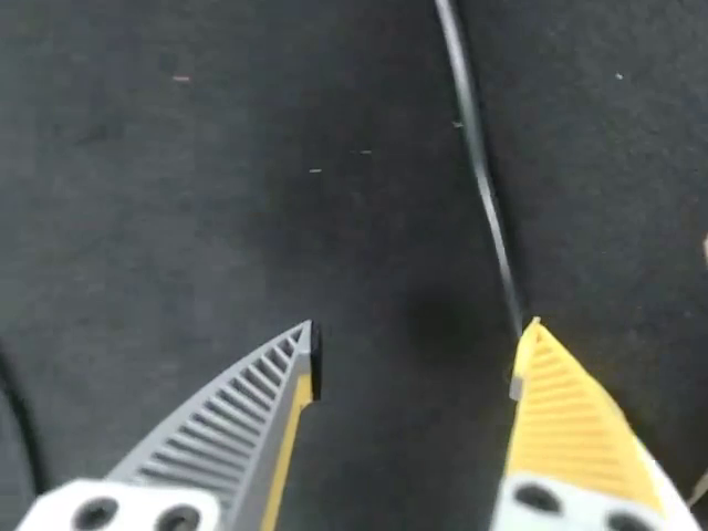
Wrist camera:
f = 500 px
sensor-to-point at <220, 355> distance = 16.1 cm.
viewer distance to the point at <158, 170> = 15.8 cm.
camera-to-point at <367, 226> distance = 15.6 cm.
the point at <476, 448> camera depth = 16.0 cm.
